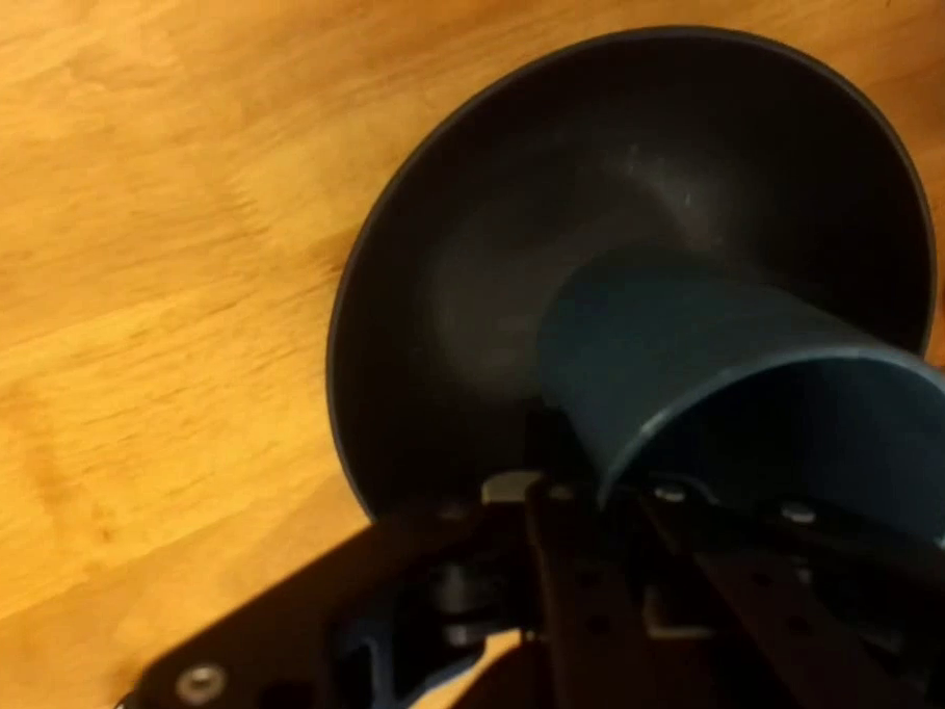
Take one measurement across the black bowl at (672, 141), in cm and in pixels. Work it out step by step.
Real size ≈ 15.1 cm
Opposite edges: (330, 332), (903, 148)
Size in the image = √((903 - 330)² + (332 - 148)²) = 602 px
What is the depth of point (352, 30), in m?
0.223
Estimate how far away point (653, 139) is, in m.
0.232
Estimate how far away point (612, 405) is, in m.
0.142
